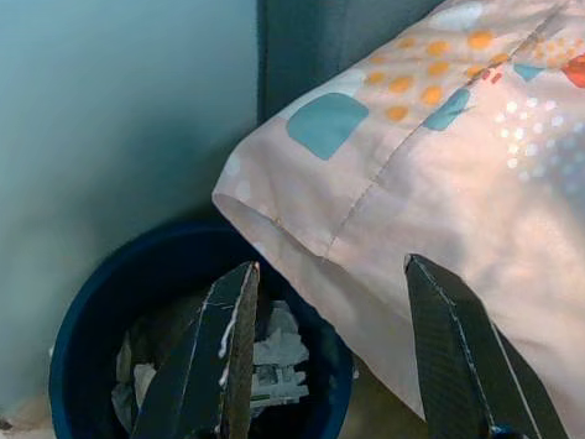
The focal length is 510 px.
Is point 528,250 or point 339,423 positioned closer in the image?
point 528,250

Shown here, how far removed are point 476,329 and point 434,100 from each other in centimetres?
22.4

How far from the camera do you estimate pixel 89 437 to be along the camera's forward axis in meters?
0.492

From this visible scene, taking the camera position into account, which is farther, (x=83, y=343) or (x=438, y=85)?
(x=83, y=343)

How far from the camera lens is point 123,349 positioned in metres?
0.587

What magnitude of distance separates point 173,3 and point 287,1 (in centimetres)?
8.2

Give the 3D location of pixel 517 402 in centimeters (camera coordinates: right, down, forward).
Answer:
(3.2, 2.6, 7.3)

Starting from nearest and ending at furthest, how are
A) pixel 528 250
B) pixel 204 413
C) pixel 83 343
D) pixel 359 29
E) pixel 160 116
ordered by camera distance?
1. pixel 204 413
2. pixel 528 250
3. pixel 359 29
4. pixel 160 116
5. pixel 83 343

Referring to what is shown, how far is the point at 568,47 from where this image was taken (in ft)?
0.980

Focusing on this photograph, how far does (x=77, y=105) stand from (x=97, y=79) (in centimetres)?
2.4

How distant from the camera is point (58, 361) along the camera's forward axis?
1.536 ft

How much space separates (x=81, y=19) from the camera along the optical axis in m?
0.305

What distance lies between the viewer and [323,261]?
1.011 feet

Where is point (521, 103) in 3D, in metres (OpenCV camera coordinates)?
(0.130, -0.066, 0.285)

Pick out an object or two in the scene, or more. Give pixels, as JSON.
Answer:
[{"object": "dark blue bin", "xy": [98, 334]}]

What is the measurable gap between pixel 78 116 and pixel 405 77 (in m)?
0.230

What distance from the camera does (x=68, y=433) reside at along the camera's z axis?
0.447m

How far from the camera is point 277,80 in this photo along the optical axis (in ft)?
1.438
